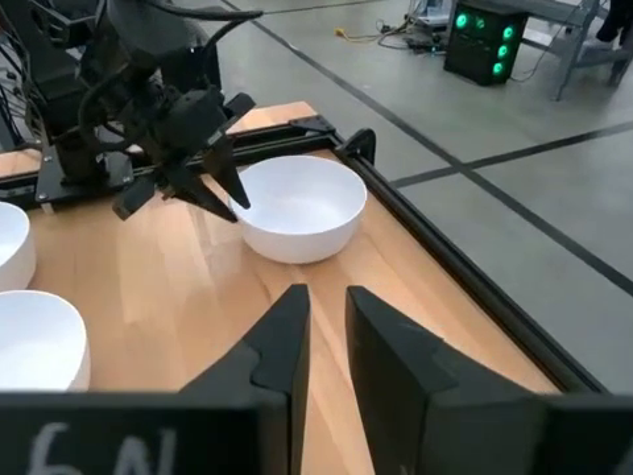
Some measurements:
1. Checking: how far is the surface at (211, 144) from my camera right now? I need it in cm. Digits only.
43.5
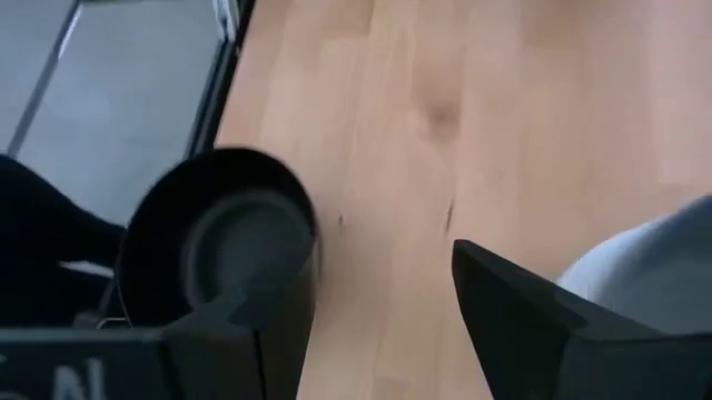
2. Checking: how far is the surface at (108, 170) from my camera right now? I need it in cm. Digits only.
142.9
